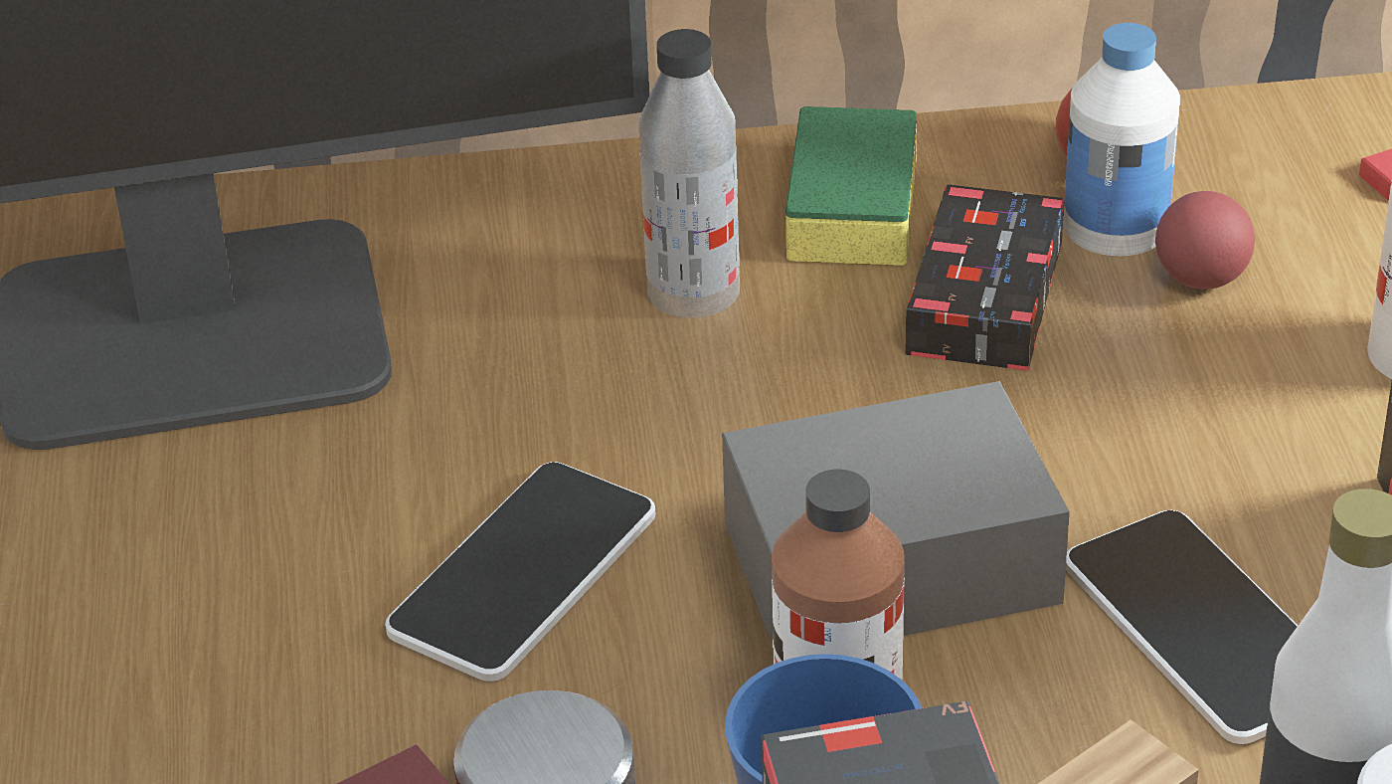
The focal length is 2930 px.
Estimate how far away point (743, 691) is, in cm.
133.1
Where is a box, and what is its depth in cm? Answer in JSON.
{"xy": [984, 278], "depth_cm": 166.3}
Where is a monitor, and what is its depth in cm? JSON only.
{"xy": [237, 108], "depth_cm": 160.6}
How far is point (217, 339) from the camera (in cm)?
168.0
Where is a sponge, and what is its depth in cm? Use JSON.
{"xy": [851, 186], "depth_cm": 172.8}
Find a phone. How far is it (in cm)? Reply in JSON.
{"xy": [1189, 616], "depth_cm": 148.2}
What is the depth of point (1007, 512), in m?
1.462
